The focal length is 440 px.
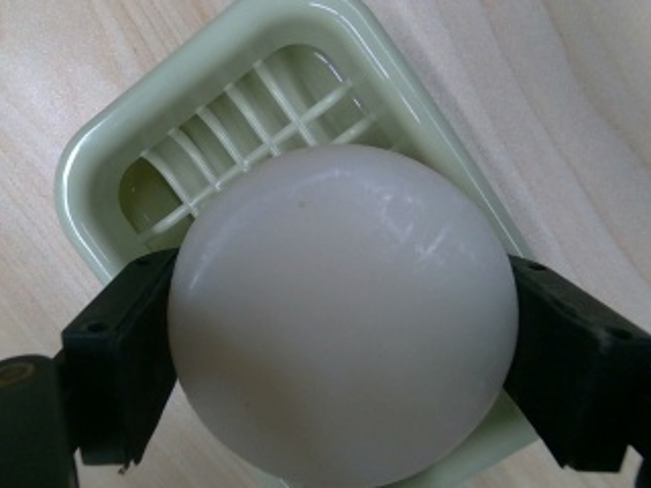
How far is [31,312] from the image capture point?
0.132 m

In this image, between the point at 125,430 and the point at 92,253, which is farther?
the point at 92,253

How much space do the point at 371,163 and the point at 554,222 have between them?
82 millimetres

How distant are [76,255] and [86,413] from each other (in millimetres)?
79

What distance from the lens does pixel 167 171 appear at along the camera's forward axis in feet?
0.360

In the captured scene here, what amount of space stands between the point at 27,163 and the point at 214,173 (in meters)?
0.061

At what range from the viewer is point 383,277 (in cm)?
7.2

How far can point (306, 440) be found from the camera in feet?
0.254

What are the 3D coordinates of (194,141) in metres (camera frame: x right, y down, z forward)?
(-0.034, -0.026, 0.110)

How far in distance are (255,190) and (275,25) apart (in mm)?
38

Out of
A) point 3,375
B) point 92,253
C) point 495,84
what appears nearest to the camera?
point 3,375

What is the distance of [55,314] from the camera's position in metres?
0.132

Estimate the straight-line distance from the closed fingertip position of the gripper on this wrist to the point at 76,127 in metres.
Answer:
0.084

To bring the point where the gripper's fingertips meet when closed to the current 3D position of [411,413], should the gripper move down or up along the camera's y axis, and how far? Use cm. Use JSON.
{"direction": "down", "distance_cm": 2.1}

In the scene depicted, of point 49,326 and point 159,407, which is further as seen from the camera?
point 49,326

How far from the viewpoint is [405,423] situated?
7.8 cm

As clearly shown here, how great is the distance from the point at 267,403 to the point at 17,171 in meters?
0.108

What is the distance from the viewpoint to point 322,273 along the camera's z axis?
0.072 metres

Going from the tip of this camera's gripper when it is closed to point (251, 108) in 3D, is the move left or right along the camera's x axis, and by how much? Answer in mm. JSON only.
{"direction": "left", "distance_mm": 18}

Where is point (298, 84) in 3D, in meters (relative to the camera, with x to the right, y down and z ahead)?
(-0.007, -0.040, 0.111)

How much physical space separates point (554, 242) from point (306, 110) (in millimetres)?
81

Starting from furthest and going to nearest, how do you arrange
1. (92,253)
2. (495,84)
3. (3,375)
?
1. (495,84)
2. (92,253)
3. (3,375)

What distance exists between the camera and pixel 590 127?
12.7 centimetres

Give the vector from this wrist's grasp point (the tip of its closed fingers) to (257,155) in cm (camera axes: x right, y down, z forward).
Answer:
(-1.7, -3.1, 0.0)

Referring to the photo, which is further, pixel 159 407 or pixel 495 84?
pixel 495 84

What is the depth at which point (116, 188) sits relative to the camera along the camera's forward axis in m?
0.101

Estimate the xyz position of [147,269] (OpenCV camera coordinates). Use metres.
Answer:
(-0.036, 0.005, 0.087)
